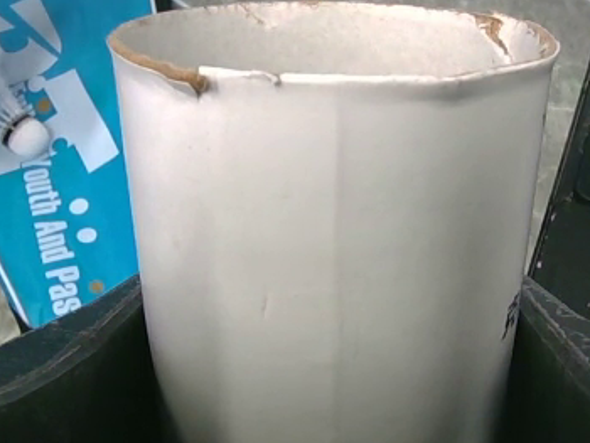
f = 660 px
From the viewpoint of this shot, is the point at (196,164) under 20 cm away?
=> Yes
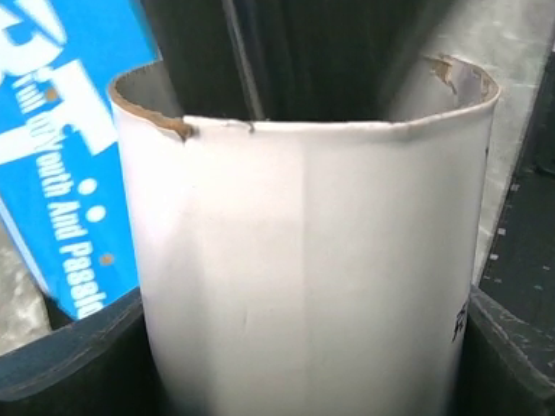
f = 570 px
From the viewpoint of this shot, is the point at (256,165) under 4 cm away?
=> No
